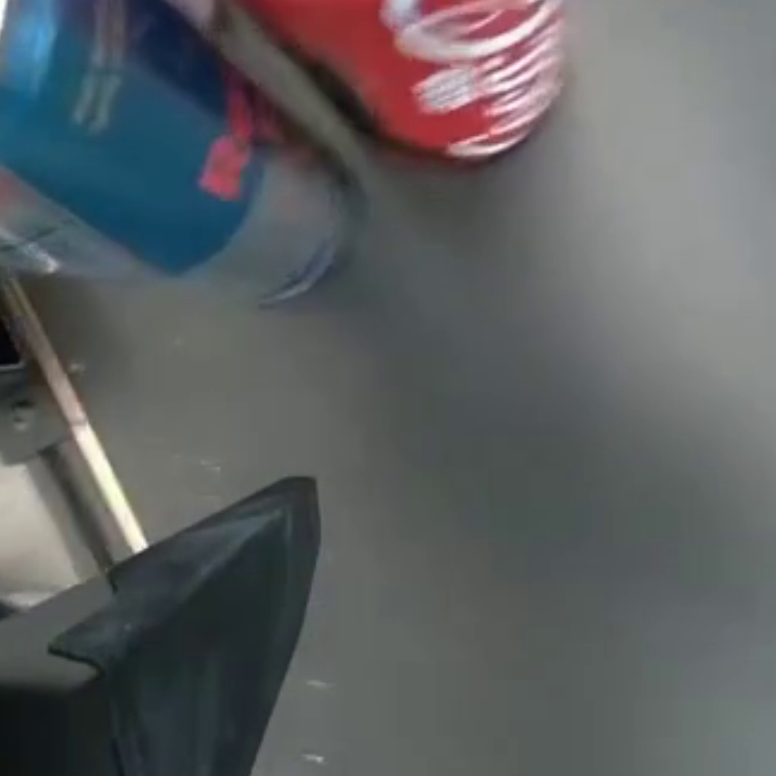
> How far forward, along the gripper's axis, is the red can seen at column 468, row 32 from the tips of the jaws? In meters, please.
0.037 meters
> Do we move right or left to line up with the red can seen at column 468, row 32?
Left
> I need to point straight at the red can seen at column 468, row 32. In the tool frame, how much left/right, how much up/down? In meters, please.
Left by 0.014 meters, up by 0.062 meters
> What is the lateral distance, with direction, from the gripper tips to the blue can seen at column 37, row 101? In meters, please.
Left by 0.063 meters
